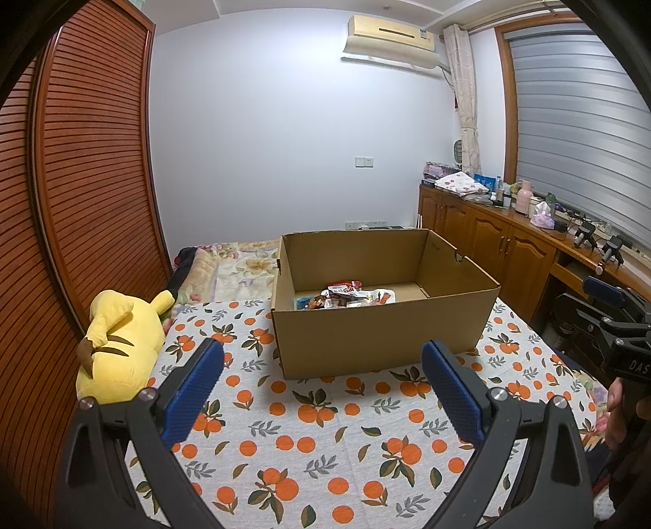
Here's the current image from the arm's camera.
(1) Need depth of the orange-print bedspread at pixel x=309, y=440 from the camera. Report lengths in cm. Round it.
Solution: I'd say 23 cm.
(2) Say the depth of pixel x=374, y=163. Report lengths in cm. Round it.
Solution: I'd estimate 206 cm.
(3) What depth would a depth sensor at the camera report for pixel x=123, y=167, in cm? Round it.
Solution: Looks like 71 cm.
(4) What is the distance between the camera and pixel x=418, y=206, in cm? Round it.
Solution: The camera is 231 cm from pixel x=418, y=206.
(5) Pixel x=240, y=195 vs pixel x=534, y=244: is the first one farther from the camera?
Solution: Yes.
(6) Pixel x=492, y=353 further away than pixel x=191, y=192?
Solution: No.
